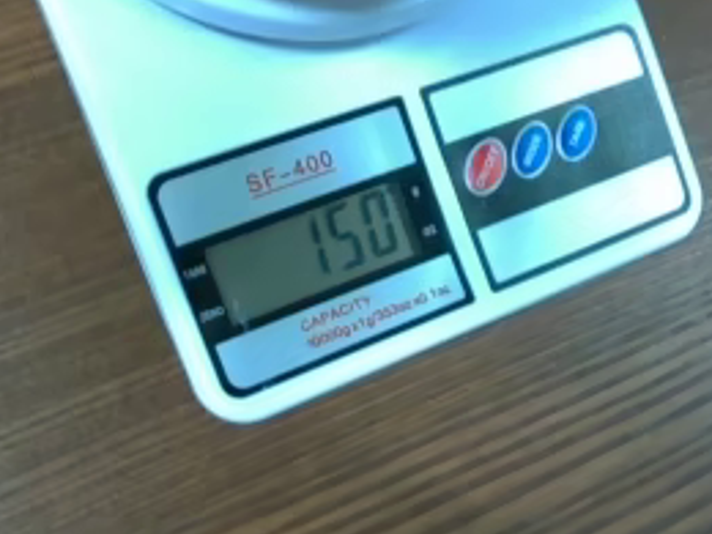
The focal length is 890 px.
Operator: Please work out how wide the display seen at 335,242 is. Answer in cm. Answer in JSON.
Robot: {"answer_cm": 1.9}
Operator: Measure longest side of the display seen at 335,242. Answer in cm. Answer in JSON.
Robot: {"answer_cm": 5.0}
Operator: Straight-line distance, the display seen at 335,242 to the scale seen at 395,154? Answer in cm. Answer in JSON.
Robot: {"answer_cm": 2.7}
